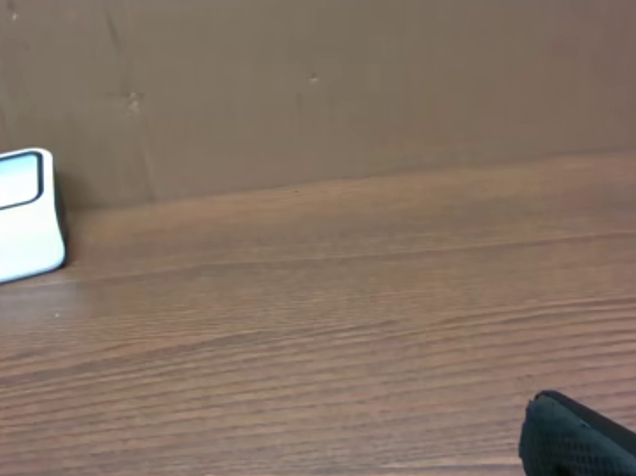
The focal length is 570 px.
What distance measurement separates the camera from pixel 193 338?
0.41 meters

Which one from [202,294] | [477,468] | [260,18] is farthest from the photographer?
[260,18]

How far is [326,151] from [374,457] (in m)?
0.38

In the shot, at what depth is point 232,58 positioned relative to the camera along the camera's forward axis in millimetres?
567

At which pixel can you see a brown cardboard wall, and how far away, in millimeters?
[398, 37], 567 millimeters

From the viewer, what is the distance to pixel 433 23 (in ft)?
1.84

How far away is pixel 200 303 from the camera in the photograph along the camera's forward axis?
1.476ft

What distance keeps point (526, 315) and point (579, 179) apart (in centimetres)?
23.6

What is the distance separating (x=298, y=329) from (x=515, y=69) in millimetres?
364

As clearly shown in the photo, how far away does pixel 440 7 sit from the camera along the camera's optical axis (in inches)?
21.87

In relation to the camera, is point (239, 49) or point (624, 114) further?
point (624, 114)

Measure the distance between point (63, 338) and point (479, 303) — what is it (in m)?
0.31

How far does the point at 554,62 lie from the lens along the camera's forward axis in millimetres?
588

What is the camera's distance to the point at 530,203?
1.798 ft

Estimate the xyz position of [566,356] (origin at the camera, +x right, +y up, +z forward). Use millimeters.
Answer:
(150, -72, 370)

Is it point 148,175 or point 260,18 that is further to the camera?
point 148,175

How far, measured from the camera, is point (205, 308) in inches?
17.49

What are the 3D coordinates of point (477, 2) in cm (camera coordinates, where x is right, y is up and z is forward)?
(15.2, 22.7, 55.5)
